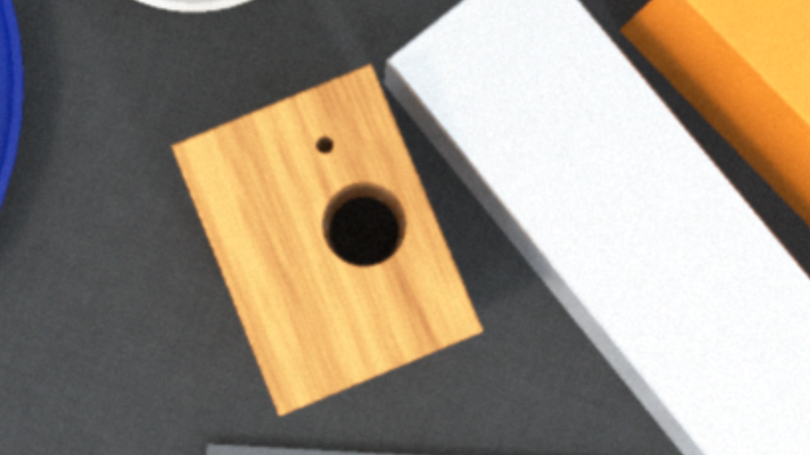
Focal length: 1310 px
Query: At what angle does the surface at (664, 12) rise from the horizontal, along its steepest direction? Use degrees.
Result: ~90 degrees
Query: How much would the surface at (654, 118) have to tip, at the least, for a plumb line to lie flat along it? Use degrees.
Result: ~90 degrees
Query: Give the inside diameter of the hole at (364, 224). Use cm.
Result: ~2 centimeters
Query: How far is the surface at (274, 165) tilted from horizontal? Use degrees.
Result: ~0 degrees
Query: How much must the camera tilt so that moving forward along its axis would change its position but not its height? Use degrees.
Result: ~88 degrees
